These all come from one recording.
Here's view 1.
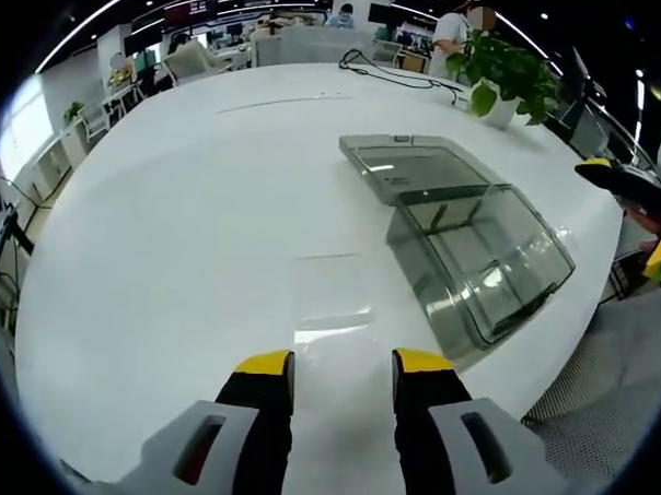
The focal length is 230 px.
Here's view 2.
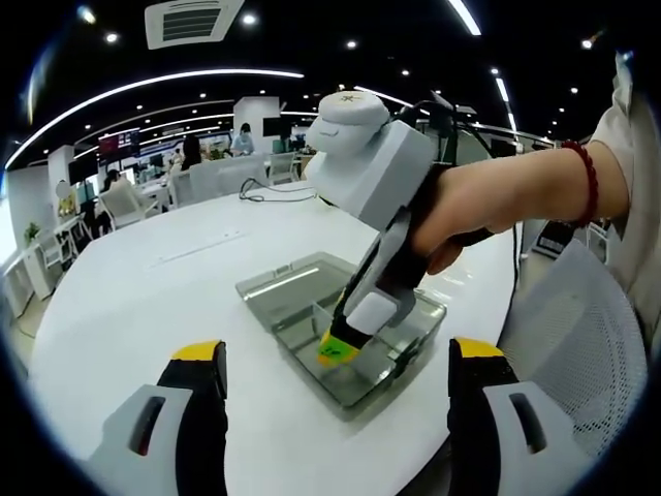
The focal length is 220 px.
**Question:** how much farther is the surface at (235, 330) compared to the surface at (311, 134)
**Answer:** Around 14.2 centimeters deeper.

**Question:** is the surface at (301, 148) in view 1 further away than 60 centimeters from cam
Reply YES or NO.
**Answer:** NO

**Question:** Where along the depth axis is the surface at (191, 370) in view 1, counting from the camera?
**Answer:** I'd estimate 11.5 centimeters.

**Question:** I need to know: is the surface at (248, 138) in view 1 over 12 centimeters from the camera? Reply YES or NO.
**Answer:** YES

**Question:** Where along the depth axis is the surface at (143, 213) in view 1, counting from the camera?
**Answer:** Its depth is about 19.3 centimeters.

